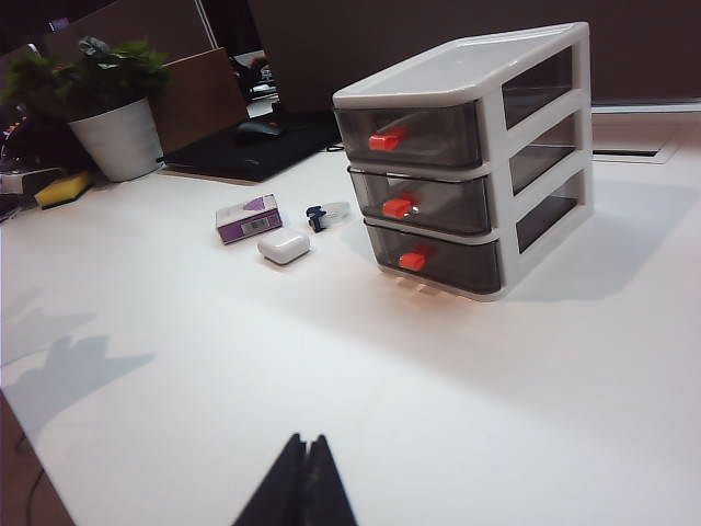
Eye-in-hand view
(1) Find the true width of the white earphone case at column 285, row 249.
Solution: Around 0.048 m
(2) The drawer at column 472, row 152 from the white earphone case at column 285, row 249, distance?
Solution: Around 0.243 m
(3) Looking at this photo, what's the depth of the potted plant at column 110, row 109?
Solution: Around 0.967 m
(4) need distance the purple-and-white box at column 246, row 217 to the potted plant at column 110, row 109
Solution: Around 0.572 m
